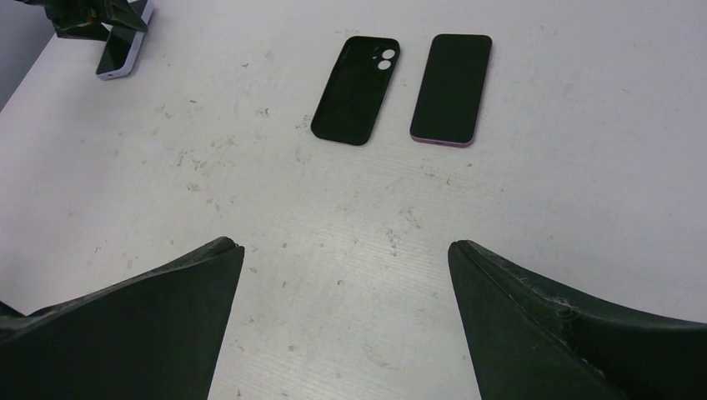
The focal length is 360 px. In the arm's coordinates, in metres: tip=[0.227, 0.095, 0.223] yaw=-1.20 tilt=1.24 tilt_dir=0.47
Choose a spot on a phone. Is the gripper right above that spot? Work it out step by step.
Phone: at (443, 125)
Where the gripper would land: (408, 295)
Offset right in the image ≈ 0.049 m
Offset up in the image ≈ 0.183 m
Image right, in the arm's axes = (cos(yaw), sin(yaw)) = (cos(-1.20), sin(-1.20)) = (0.362, -0.932)
Image up, in the arm's axes = (-sin(yaw), cos(yaw)) = (0.932, 0.362)
Move = offset right × image right + offset up × image up = 0.049 × (0.362, -0.932) + 0.183 × (0.932, 0.362) = (0.188, 0.021) m
Goal = tip + move = (0.227, 0.095) + (0.188, 0.021) = (0.415, 0.116) m
Distance to move = √(0.188² + 0.021²) = 0.189 m
Lined up (within 0.02 m)? 0.189 ≥ 0.02, so no
